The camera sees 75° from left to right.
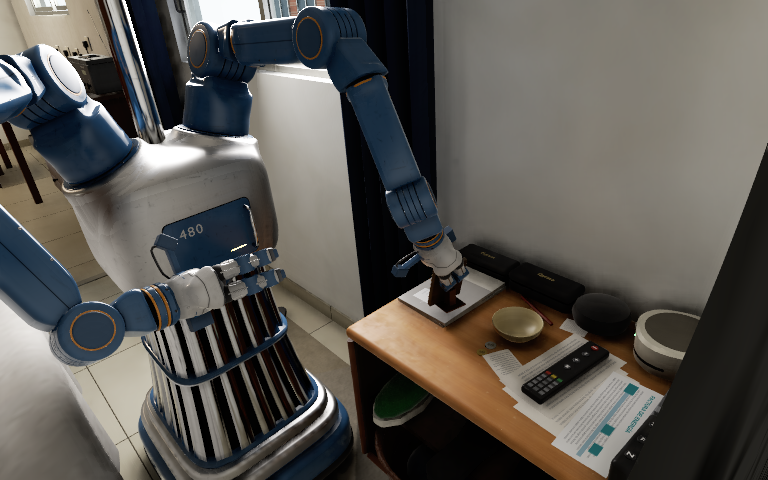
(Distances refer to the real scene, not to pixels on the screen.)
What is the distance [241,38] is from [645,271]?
88.9cm

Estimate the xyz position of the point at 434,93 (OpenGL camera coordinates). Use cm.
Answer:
(11.6, 33.7, -114.7)

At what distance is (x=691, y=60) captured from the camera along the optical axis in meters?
0.78

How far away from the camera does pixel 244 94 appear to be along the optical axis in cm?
106.3

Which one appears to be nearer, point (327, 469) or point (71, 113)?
point (71, 113)

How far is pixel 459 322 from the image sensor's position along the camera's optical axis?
1035mm

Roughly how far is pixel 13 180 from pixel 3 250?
14.120 ft

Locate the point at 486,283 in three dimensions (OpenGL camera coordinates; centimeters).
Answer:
(23.3, -9.9, -113.1)

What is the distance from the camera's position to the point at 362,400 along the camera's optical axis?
113.0 centimetres

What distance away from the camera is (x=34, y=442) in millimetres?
860

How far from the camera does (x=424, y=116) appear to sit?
1091 millimetres

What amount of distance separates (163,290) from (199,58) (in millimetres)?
575

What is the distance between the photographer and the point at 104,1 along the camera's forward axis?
909 mm

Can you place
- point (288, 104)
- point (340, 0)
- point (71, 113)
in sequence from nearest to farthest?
point (71, 113) < point (340, 0) < point (288, 104)

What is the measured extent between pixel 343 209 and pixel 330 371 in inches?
22.46

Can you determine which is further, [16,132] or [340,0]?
[16,132]

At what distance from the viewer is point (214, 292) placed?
65.3cm

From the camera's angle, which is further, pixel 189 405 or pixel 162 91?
pixel 162 91

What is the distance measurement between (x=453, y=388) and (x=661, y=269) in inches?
17.89

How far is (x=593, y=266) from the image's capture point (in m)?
1.04

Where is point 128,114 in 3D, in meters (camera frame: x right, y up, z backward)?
(-1.376, 0.676, -2.682)

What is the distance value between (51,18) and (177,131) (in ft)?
11.78

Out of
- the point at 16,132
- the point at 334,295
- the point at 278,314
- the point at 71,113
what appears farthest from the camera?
the point at 16,132
